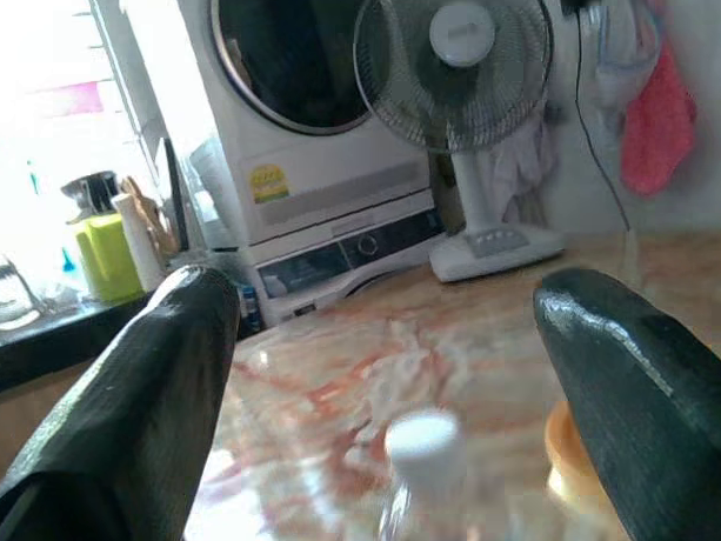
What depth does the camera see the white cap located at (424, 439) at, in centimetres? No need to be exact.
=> 17 cm.
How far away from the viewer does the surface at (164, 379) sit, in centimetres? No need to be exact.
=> 7 cm.
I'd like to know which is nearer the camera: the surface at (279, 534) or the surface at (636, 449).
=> The surface at (636, 449).
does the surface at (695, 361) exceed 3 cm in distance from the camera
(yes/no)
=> Yes.
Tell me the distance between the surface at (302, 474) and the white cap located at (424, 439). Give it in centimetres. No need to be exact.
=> 27 cm.
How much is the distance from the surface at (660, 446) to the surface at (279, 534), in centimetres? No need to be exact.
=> 34 cm.
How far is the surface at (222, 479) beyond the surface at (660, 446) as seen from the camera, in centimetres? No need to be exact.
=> 38 cm.
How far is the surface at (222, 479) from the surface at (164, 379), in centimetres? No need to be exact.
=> 43 cm.
